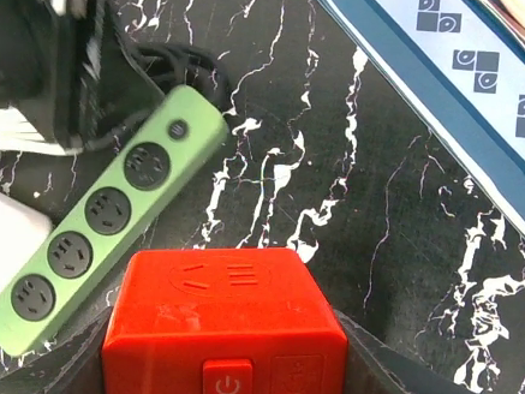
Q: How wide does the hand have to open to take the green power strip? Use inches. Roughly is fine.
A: 2 in.
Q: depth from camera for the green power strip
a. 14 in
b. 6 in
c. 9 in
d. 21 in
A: a
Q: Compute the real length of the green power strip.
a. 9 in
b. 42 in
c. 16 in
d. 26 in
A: a
